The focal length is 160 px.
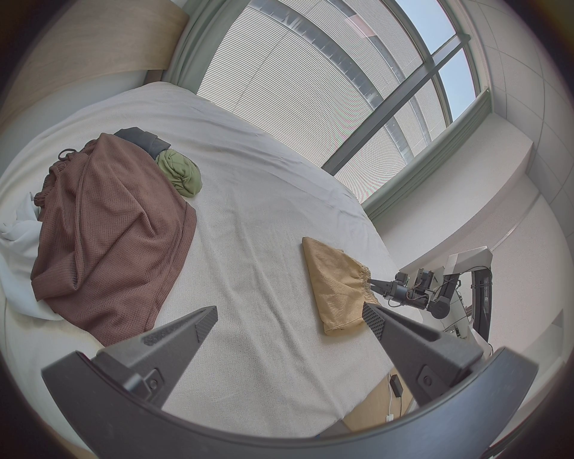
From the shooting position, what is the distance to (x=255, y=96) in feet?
3.039

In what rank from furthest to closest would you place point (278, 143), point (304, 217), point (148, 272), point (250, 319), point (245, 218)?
point (278, 143) → point (304, 217) → point (245, 218) → point (250, 319) → point (148, 272)

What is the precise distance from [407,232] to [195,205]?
226.3cm

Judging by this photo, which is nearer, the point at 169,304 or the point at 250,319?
the point at 169,304

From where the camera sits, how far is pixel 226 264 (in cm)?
27.4

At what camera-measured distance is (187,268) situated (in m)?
0.222

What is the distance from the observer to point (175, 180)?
272mm

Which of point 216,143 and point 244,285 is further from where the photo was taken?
point 216,143

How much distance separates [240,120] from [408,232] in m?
2.196

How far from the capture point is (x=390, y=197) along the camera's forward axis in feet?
5.659

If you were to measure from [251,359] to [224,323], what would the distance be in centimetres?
7.0

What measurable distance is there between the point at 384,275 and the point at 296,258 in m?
0.622

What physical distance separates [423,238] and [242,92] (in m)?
2.403

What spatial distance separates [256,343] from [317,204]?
2.018ft

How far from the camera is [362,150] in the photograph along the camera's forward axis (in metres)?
1.353

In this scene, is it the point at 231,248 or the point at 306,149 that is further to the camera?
the point at 306,149

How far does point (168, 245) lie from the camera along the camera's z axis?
20.4 centimetres

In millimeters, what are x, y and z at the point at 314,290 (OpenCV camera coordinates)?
(65, 144, 353)

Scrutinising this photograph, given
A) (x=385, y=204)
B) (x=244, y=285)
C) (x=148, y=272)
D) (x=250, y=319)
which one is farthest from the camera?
(x=385, y=204)

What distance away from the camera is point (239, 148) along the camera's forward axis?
571 mm

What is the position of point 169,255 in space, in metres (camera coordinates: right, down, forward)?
(-0.183, 0.040, 0.203)

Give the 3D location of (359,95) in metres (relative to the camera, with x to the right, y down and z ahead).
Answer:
(0.629, -1.175, 1.010)

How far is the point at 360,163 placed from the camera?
145.8 centimetres
